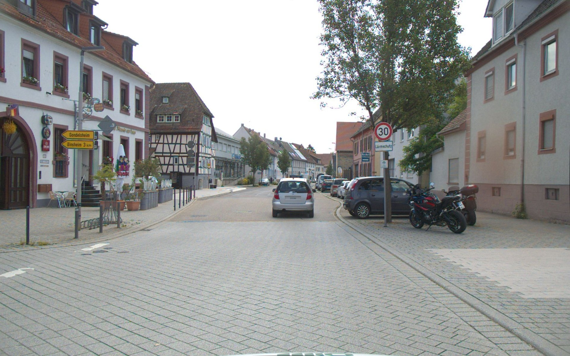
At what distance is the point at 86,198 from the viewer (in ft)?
81.5

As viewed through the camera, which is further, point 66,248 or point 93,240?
point 93,240

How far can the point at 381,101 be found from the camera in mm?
16211

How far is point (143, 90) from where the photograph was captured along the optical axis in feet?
108

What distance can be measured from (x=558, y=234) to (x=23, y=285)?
12579mm

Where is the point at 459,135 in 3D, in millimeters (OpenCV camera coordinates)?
(9569, -2118, 27091)

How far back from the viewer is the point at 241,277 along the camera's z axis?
758cm

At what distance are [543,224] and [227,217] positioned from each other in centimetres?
1161

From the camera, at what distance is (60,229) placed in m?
14.4

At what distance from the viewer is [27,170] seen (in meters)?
21.6

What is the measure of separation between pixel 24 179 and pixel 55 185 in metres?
1.70

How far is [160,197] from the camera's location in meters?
29.1

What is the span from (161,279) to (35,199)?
17165mm

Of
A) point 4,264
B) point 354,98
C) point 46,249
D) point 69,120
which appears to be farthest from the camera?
point 69,120

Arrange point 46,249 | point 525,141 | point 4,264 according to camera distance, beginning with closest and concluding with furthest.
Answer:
point 4,264, point 46,249, point 525,141

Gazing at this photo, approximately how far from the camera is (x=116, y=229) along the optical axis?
48.7ft

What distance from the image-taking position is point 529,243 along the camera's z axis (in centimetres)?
1139

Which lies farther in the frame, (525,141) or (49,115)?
(49,115)

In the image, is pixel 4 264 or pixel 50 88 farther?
pixel 50 88

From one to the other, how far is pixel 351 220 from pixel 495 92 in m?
9.73

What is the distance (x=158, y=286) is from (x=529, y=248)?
8084 mm

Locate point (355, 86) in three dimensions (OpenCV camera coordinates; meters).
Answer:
(2.26, -2.91, 16.51)

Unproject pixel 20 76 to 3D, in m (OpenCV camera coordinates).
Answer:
(-11.60, -4.06, 20.66)
